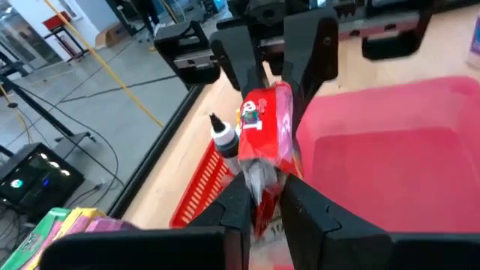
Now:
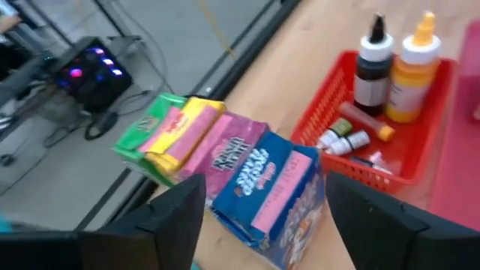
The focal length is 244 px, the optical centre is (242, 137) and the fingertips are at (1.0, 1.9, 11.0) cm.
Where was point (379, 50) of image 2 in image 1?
[222, 136]
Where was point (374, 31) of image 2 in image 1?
[213, 124]
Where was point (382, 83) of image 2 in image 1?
[238, 158]
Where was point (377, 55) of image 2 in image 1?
[222, 140]
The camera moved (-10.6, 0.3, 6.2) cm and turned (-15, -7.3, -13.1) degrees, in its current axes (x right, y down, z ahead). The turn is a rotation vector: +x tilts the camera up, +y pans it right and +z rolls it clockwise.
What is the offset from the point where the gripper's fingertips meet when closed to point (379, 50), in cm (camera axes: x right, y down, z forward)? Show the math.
In image 1: (222, 136)
Lens distortion: small
Corrected for the turn = (222, 136) rotated by (15, 7.3, 13.1) degrees = (261, 70)
Disparity in x = 261 - 379 = -118 px
Pixels from centre = 261 - 242 = 19 px
Depth = (focal length · move right - pixels from centre · move ahead) / disparity = (244 · (-10.6) - 19 · 6.2) / (-118) = (-2586.4 - 117.8) / (-118) = -2704.2 / (-118) = 22.9 cm
Right of the camera ≈ 13.1 cm
Down from the camera ≈ -8.3 cm
Offset = (right, down, depth) - fingertips = (13.1, -8.3, 22.9) - (1.0, 1.9, 11.0) = (12.1, -10.2, 11.9) cm
Would closing now pinch that exact spot? no
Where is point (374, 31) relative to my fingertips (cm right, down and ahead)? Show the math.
In image 1: (213, 124)
Lens distortion: small
Corrected for the turn = (213, 124) rotated by (15, 7.3, 13.1) degrees = (255, 55)
Disparity in x = 255 - 374 = -119 px
Pixels from centre = 255 - 242 = 13 px
Depth = (focal length · move right - pixels from centre · move ahead) / disparity = (244 · (-10.6) - 13 · 6.2) / (-119) = (-2586.4 - 80.6) / (-119) = -2667 / (-119) = 22.4 cm
Right of the camera ≈ 12.3 cm
Down from the camera ≈ -9.9 cm
Offset = (right, down, depth) - fingertips = (12.3, -9.9, 22.4) - (1.0, 1.9, 11.0) = (11.3, -11.8, 11.4) cm
Would closing now pinch that exact spot? no
